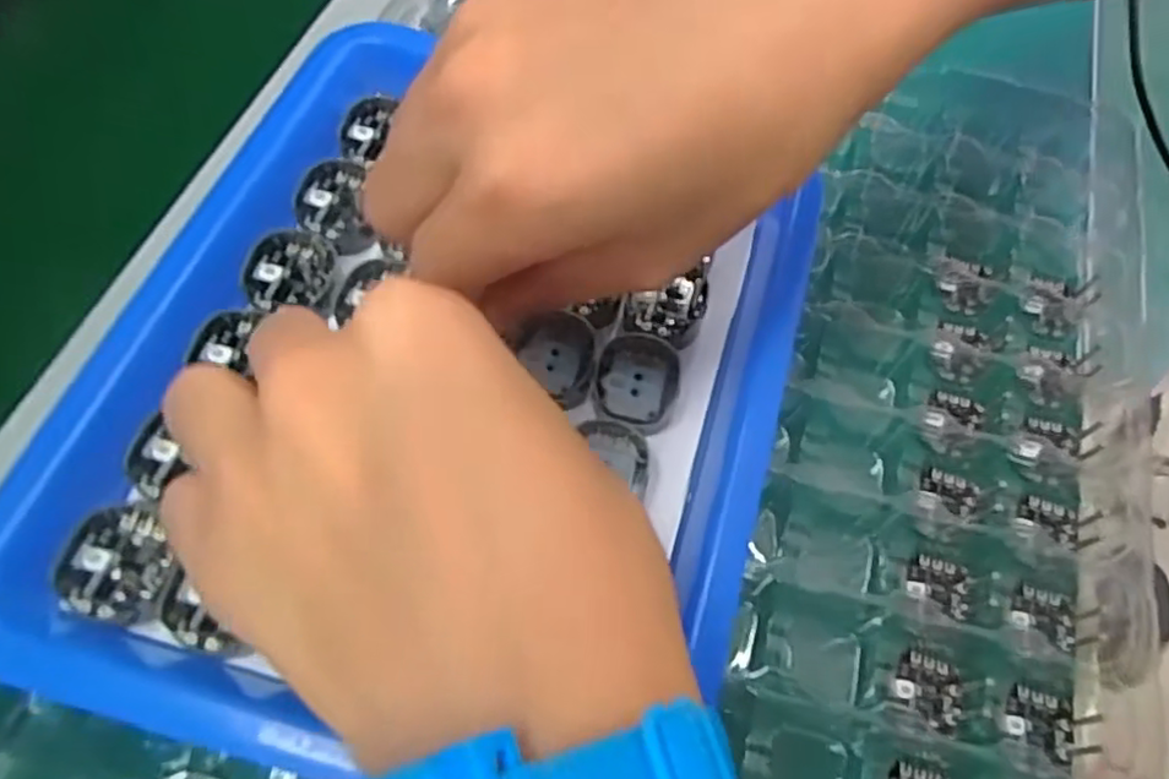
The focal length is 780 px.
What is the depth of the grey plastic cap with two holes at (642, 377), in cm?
22.8
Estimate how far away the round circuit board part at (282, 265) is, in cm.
22.9
